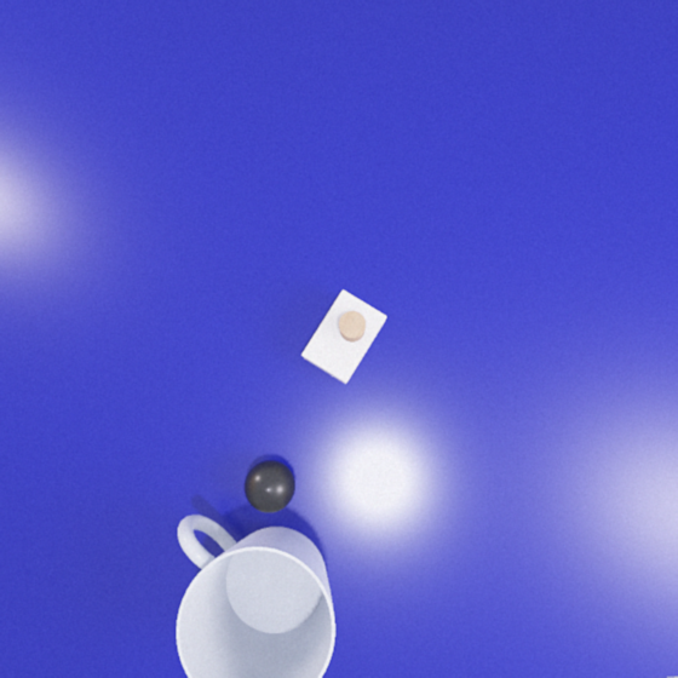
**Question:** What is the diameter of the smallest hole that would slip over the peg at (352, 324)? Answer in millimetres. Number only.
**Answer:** 20

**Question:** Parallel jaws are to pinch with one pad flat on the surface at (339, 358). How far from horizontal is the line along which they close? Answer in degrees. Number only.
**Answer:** 90

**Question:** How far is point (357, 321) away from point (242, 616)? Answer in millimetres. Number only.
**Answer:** 248

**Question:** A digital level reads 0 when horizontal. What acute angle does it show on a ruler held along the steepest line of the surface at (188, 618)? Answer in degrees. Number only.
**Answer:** 86

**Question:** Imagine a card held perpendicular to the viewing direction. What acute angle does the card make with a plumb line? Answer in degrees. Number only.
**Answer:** 83

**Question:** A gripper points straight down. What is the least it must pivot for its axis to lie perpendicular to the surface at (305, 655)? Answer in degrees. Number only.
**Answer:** 85

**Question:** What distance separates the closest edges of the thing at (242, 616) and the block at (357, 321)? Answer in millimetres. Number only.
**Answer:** 121

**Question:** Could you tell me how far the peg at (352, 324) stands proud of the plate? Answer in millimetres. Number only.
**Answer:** 28

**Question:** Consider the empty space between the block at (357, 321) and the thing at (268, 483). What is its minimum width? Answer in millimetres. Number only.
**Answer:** 79

